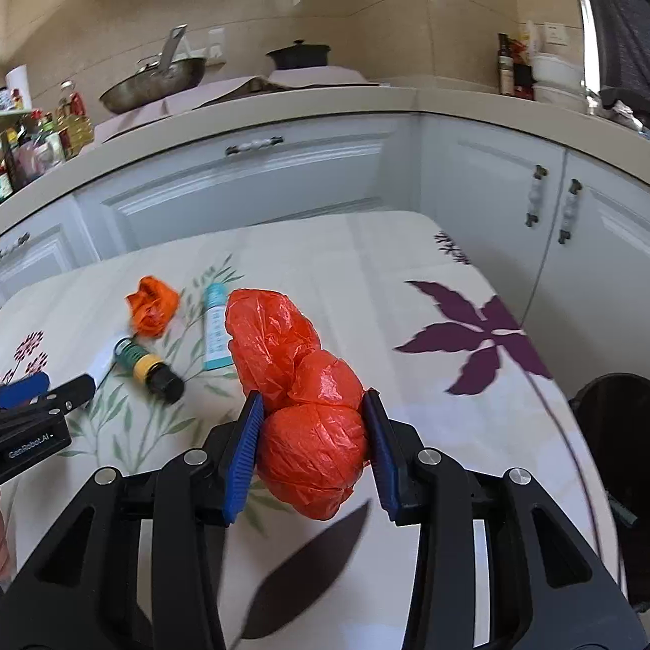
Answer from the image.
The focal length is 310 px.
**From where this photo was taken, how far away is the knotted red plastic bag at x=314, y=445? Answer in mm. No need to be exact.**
92 mm

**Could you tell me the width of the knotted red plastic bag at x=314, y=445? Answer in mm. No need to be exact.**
36 mm

